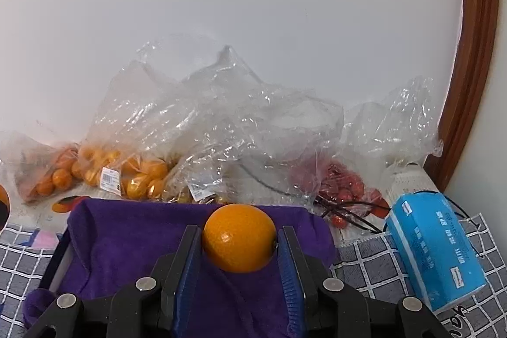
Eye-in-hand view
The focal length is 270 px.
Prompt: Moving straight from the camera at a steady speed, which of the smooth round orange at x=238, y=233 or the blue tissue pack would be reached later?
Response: The blue tissue pack.

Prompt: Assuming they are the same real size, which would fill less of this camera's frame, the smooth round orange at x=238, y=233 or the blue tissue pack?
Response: The blue tissue pack.

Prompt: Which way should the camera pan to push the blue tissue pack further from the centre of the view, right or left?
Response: Left.

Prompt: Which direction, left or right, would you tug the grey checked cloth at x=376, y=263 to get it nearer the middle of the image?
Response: Left.

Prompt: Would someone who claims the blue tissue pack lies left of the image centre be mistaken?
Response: Yes.

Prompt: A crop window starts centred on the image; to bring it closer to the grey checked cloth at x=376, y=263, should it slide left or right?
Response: Right.

